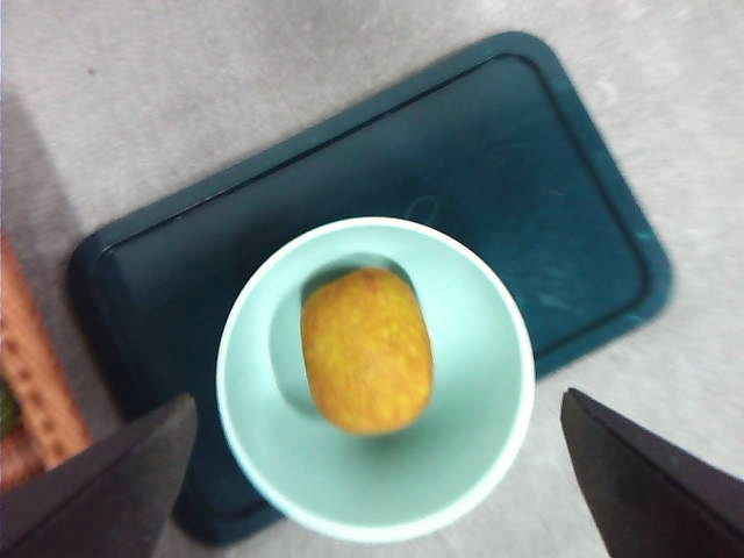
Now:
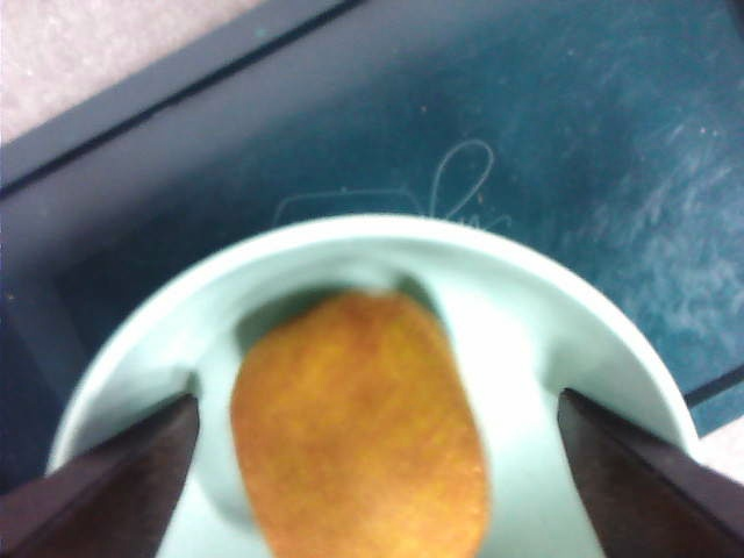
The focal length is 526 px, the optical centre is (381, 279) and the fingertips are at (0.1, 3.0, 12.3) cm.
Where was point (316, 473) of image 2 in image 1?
[343, 347]
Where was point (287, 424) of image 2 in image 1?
[330, 323]
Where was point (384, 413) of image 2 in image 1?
[378, 320]
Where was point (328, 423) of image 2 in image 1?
[350, 324]
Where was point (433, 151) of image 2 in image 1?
[405, 200]
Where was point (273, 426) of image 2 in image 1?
[323, 323]
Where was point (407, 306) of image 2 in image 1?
[393, 275]
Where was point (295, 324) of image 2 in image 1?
[331, 278]
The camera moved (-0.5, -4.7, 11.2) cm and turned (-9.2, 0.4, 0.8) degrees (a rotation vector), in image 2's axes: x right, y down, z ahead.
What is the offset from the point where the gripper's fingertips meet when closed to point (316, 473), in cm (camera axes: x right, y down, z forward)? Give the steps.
Same point in image 1: (343, 347)
Lens distortion: small
With the camera's turn undone = (343, 347) rotated by (9.2, -0.4, -0.8) degrees = (340, 263)
Shift in y = 263 - 473 = -210 px
Pixels from centre = 263 - 279 = -16 px
Depth = (focal length * move down - pixels from centre * move ahead) / shift = (526 * (-4.7) - (-16) * 11.2) / (-210) = (-2472.2 - (-179.2)) / (-210) = -2293 / (-210) = 10.9 cm
Right of the camera = (x - centre x) * depth / focal length = (316 - 381) * 10.9 / 526 = -1.3 cm
Down from the camera = (y - centre y) * depth / focal length = (473 - 279) * 10.9 / 526 = 4.0 cm
From the fingertips = (right, down, depth) - fingertips = (-1.3, 4.0, 10.9) - (0.1, 3.0, 12.3) = (-1.4, 1.0, -1.4) cm
Between the fingers? yes
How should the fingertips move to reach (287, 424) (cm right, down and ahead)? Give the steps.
Same point in image 1: (330, 323)
Lens distortion: small
With the camera's turn undone = (330, 323) rotated by (9.2, -0.4, -0.8) degrees = (326, 239)
Shift in y = 239 - 424 = -185 px
Pixels from centre = 239 - 279 = -40 px
Depth = (focal length * move down - pixels from centre * move ahead) / shift = (526 * (-4.7) - (-40) * 11.2) / (-185) = (-2472.2 - (-448)) / (-185) = -2024.2 / (-185) = 10.9 cm
Right of the camera = (x - centre x) * depth / focal length = (287 - 381) * 10.9 / 526 = -1.9 cm
Down from the camera = (y - centre y) * depth / focal length = (424 - 279) * 10.9 / 526 = 3.0 cm
From the fingertips = (right, down, depth) - fingertips = (-1.9, 3.0, 10.9) - (0.1, 3.0, 12.3) = (-2.0, 0.0, -1.4) cm
Between the fingers? maybe
